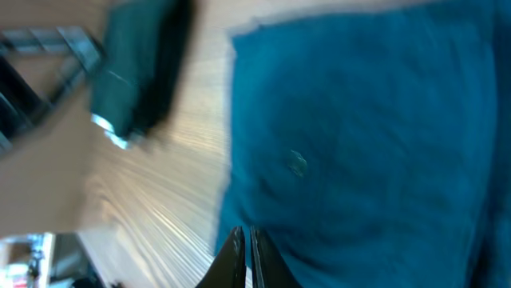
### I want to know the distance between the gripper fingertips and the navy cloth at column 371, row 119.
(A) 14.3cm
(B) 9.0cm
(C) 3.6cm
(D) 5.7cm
(A)

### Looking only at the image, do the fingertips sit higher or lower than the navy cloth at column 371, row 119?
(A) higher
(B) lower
(B)

